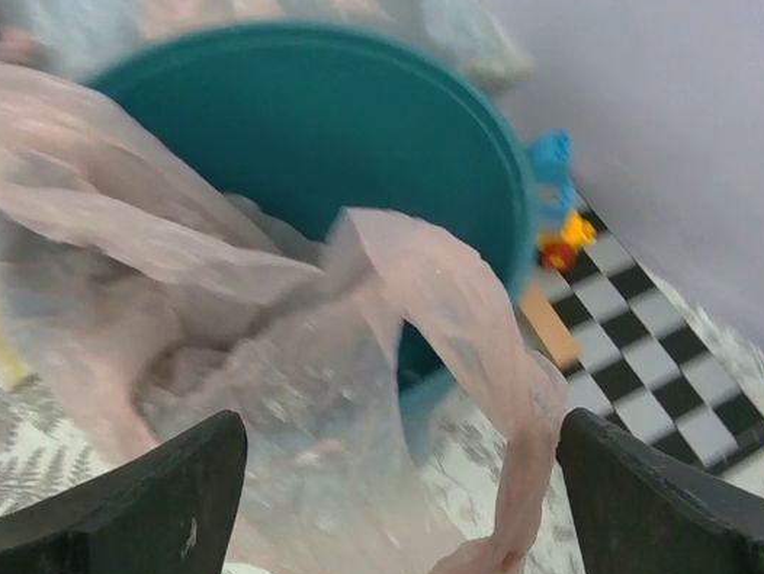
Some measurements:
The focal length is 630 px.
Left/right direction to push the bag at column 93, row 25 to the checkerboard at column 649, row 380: right.
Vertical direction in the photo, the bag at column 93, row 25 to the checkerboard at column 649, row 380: down.
